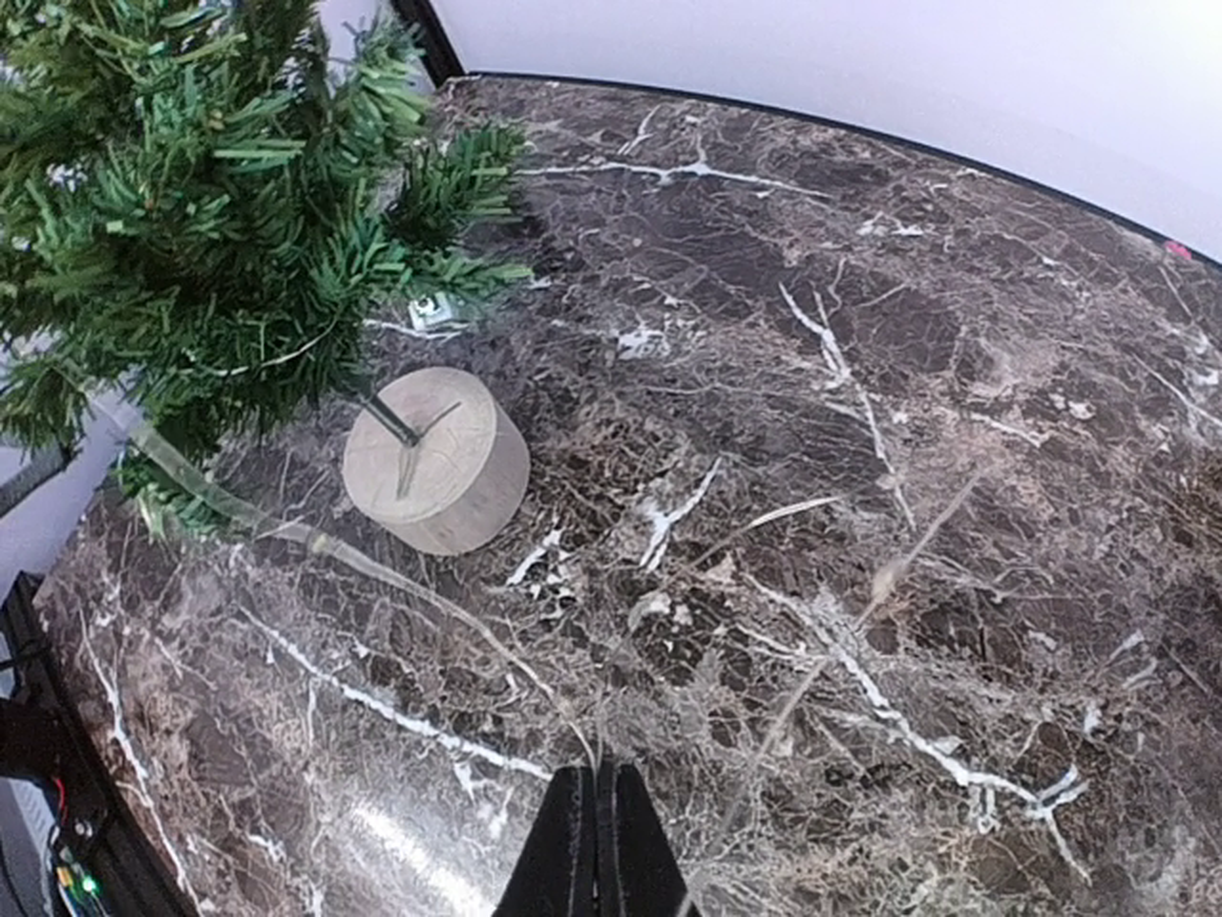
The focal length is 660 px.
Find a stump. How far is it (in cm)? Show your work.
Location: (447, 491)
Opposite edges: (379, 523), (498, 404)
Size in the image = √((498 - 379)² + (523 - 404)²) = 168 px
Real size ≈ 8.6 cm
Distance from the camera = focal length · real size / size in the image = 660 · 8.6 / 168 = 33.8 cm
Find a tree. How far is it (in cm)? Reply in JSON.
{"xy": [210, 94], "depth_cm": 14.8}
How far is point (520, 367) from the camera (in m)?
0.403
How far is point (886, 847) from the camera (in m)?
0.232
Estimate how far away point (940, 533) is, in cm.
28.8
